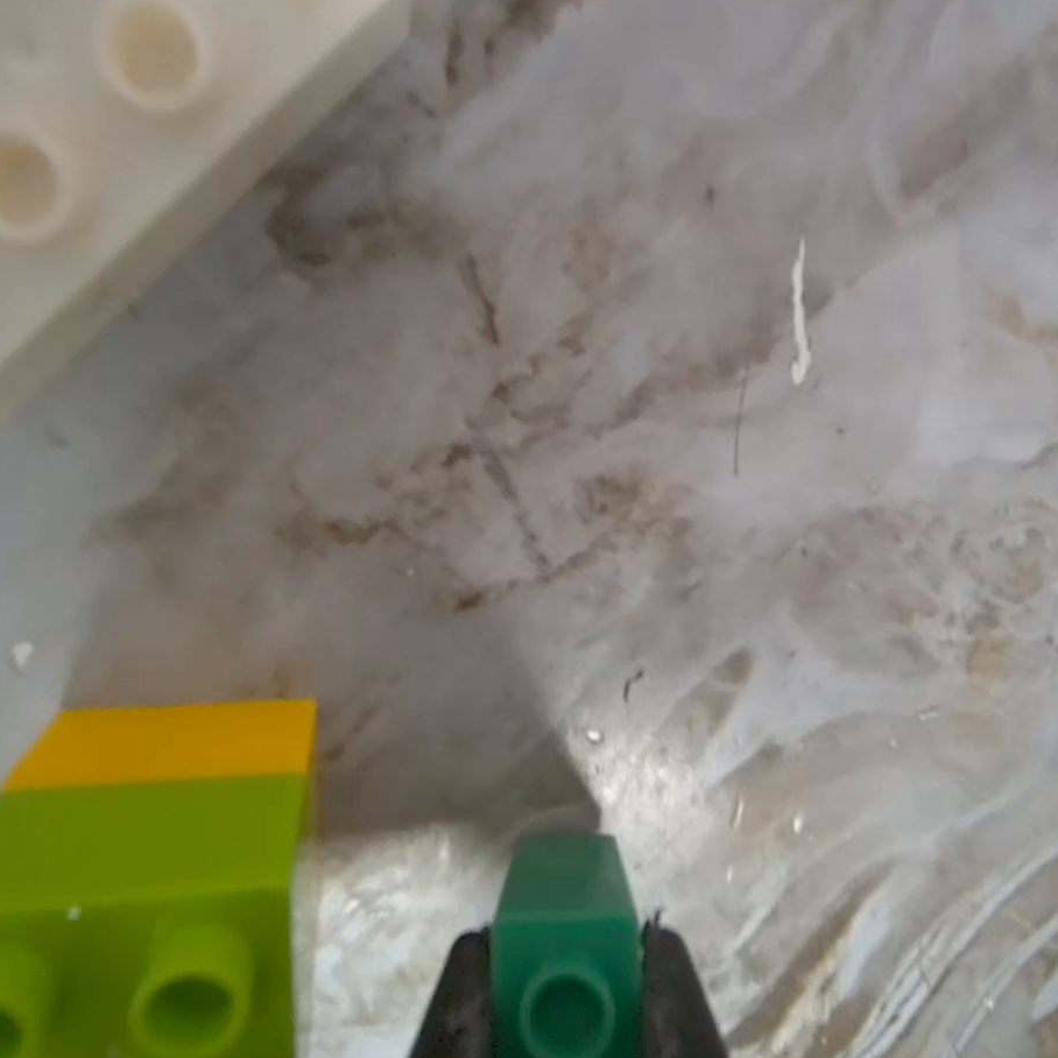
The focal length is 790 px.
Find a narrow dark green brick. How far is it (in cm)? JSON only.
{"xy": [565, 930], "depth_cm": 8.4}
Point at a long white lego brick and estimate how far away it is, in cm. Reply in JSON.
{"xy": [53, 27], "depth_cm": 6.9}
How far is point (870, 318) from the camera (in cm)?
11.5
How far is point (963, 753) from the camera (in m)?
0.14
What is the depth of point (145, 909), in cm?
6.9
